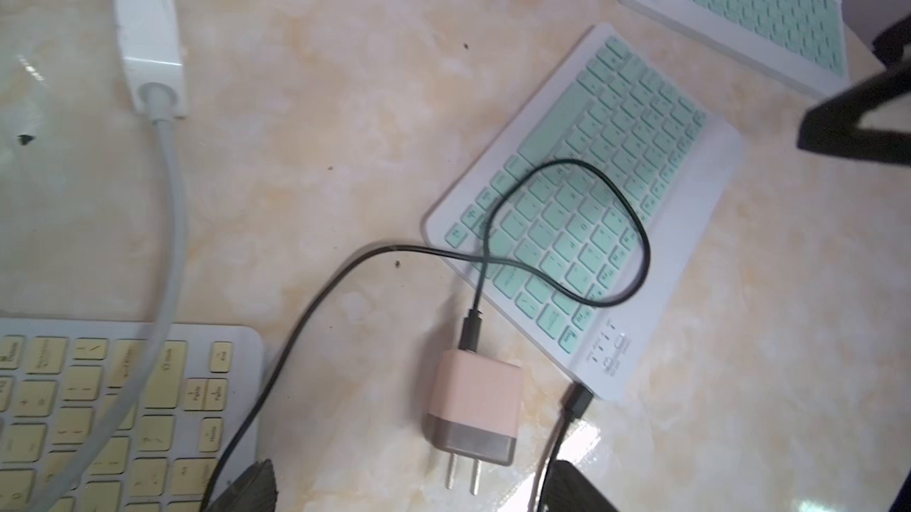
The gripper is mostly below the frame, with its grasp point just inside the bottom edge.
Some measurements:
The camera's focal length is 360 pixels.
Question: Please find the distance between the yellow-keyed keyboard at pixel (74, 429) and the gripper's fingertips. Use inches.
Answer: I estimate 6.3 in.

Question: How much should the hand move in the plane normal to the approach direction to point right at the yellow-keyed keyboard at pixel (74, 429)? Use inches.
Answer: You'd move 5.8 in to the left and 1.5 in down.

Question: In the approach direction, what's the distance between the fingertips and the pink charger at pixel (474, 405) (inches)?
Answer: About 2.6 in.

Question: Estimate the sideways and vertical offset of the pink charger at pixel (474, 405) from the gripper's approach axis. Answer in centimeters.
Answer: In the tool frame, pointing the fingers straight at the pink charger at pixel (474, 405) calls for a shift of 3.3 cm to the right and 3.9 cm down.

